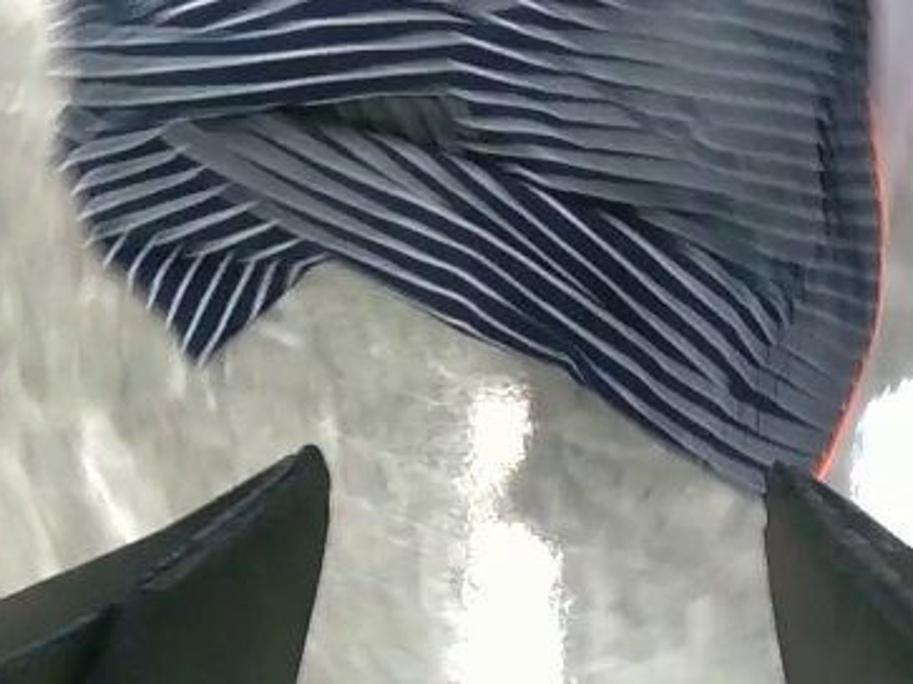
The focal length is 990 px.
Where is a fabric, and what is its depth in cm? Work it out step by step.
Pixel: (501, 36)
Opposite edges: (66, 123), (866, 123)
Apparent span = 866 − 66 = 800 px
Actual span ≈ 21.1 cm
Distance from the camera = focal length × actual span ÷ apparent span = 990 × 21.1 ÷ 800 = 26.1 cm
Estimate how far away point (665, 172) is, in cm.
25.6
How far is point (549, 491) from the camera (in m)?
0.264
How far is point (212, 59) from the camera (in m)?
0.245
